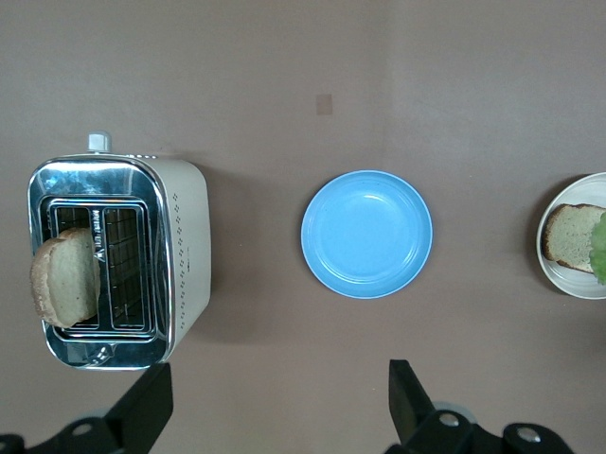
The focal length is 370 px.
Query: If the toaster were reflected across the gripper in the camera view, which side of the gripper would it end up on, right or left?
Result: Right.
Query: In photo terms, if a rope tied to the toaster is pulled leftwards, does the toaster move away from the centre or toward the centre?
Result: Away from the centre.
